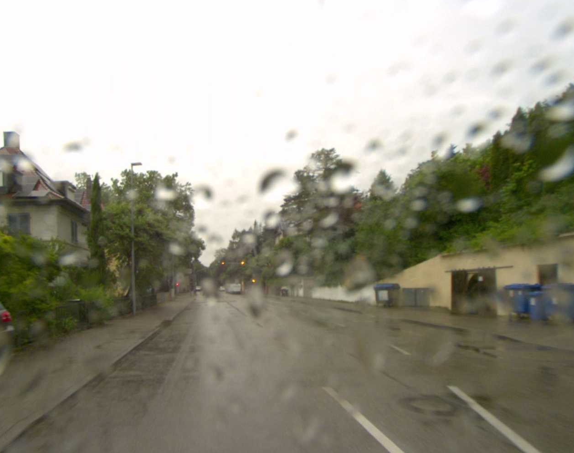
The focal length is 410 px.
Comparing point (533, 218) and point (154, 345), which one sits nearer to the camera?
point (154, 345)

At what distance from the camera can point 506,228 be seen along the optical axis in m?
24.1

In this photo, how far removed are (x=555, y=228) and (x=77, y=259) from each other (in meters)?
24.5

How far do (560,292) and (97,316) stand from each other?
16.9 metres

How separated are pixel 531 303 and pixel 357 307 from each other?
15.4m

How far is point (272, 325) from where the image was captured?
1803 cm

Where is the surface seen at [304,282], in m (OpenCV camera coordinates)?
(1.67, 6.89, 50.69)

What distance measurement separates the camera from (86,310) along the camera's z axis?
561 inches

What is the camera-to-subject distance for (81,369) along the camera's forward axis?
7631mm

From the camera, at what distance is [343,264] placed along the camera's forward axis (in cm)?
3632

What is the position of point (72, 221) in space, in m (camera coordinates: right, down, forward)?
(-13.32, -0.34, 23.97)

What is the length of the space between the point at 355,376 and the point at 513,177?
19561 mm

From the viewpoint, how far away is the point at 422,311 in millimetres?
25976

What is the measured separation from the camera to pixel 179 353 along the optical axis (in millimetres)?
9798

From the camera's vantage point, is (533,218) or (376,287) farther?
(376,287)

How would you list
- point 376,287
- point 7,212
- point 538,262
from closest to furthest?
point 538,262 → point 7,212 → point 376,287

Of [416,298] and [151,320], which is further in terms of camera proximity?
[416,298]

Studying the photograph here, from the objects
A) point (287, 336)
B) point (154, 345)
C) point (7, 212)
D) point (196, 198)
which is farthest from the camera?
point (196, 198)

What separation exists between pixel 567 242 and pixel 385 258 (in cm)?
1229

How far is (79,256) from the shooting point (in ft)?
81.6

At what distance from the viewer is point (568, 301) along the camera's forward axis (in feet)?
48.6

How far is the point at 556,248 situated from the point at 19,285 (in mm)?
17389

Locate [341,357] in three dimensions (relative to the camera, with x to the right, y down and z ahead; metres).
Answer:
(1.25, 3.21, 10.11)
